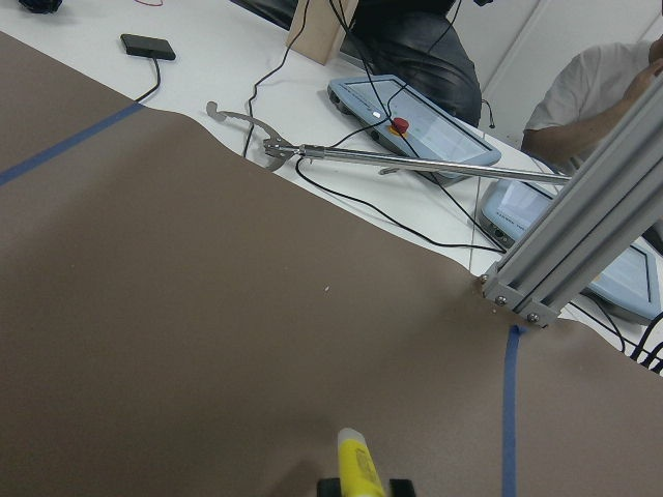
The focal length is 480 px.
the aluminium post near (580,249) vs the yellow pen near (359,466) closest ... the yellow pen
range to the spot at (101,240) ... 32.8cm
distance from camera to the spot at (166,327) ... 29.8cm
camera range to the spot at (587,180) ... 35.4cm
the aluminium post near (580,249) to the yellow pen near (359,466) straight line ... 28.9cm
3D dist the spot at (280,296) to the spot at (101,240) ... 12.9cm
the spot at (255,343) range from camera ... 31.5cm
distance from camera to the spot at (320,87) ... 91.3cm
